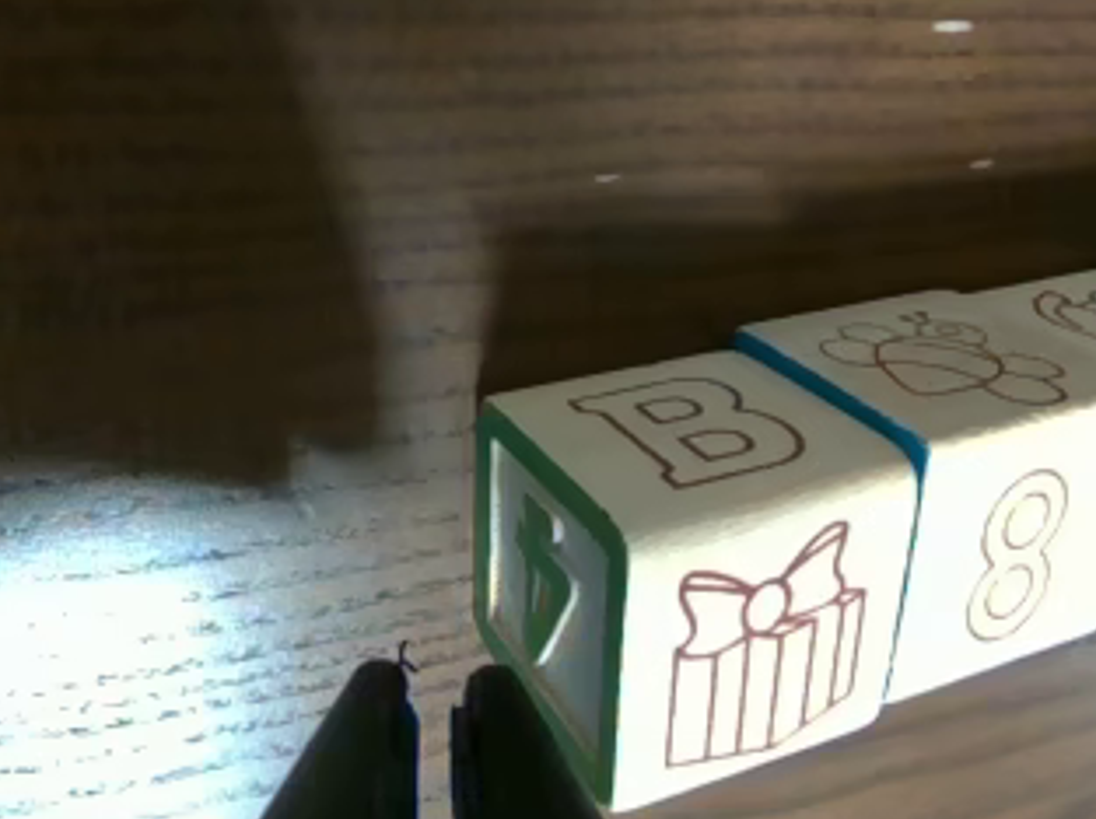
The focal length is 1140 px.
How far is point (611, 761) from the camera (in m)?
0.098
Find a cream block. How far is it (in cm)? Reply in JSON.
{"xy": [1024, 421], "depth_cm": 10.4}
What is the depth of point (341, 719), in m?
0.080
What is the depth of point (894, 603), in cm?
10.4
